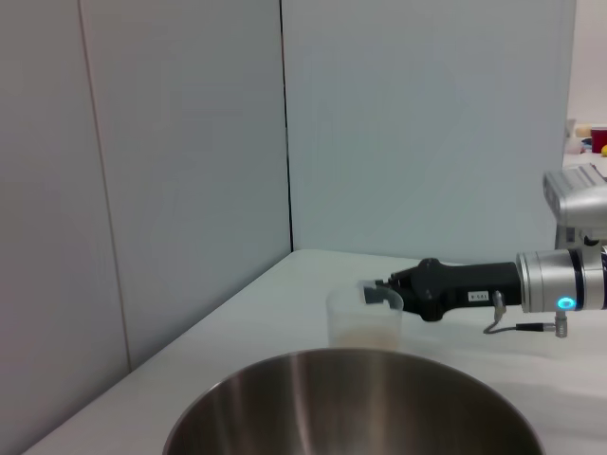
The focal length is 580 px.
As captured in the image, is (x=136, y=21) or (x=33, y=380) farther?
(x=136, y=21)

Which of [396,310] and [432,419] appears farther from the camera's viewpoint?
[396,310]

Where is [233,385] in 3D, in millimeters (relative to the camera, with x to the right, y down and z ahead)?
(-45, 111, 412)

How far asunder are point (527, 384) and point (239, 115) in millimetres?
466

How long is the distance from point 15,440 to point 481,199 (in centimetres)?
63.6

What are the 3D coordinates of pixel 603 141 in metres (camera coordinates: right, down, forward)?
(1.071, -0.309, 2.039)

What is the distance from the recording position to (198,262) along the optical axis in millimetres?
709

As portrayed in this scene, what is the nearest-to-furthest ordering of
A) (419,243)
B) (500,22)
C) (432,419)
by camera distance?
(432,419) → (500,22) → (419,243)

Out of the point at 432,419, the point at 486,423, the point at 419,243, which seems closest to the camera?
the point at 486,423

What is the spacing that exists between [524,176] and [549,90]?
116mm

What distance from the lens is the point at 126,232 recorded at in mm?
587

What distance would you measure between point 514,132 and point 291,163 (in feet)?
1.07

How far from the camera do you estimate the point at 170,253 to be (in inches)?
25.88

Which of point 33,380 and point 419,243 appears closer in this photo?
point 33,380

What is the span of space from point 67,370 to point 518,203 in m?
0.60

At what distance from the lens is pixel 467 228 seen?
0.84 metres

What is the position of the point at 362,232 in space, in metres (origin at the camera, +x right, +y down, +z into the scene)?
(0.103, 0.005, 0.906)

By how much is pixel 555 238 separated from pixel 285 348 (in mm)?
413

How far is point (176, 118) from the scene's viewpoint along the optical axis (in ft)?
2.10

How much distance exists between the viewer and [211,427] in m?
0.39

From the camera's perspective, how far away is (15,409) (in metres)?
0.49

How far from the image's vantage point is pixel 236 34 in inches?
28.72

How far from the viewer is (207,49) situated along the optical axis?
2.215 feet
